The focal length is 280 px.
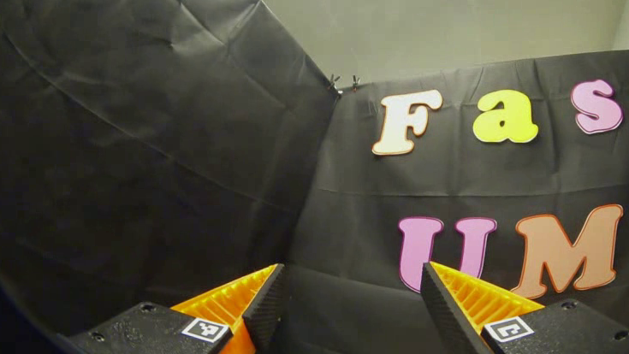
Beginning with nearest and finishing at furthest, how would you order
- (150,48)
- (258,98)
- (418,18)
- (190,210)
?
(150,48) → (190,210) → (258,98) → (418,18)

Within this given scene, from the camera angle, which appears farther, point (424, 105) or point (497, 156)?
point (424, 105)

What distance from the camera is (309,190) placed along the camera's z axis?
3.665 feet

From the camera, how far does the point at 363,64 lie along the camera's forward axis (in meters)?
2.06

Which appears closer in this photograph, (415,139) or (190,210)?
(190,210)

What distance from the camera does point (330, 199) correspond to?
1.05 m

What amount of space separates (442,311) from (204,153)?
2.317ft

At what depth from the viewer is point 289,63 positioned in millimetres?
963

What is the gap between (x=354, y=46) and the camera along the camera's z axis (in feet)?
6.26

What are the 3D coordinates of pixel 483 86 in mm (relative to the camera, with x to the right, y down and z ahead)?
(601, -350, 780)

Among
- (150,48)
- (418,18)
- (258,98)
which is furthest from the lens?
(418,18)

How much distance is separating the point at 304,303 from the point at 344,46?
2026 mm

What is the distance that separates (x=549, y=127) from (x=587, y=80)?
27.5cm

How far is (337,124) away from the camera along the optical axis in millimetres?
1194

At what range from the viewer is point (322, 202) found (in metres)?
1.07

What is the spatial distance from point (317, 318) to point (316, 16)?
2117 mm

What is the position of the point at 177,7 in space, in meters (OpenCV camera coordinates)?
(-0.402, -0.485, 0.530)

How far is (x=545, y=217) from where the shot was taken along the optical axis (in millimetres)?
542

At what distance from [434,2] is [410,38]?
394 millimetres

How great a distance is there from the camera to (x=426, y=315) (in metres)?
0.66

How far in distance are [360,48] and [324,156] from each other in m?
1.33

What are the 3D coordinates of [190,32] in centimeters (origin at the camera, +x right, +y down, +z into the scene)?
(-36.0, -42.0, 58.6)

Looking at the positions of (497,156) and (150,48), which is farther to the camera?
(497,156)
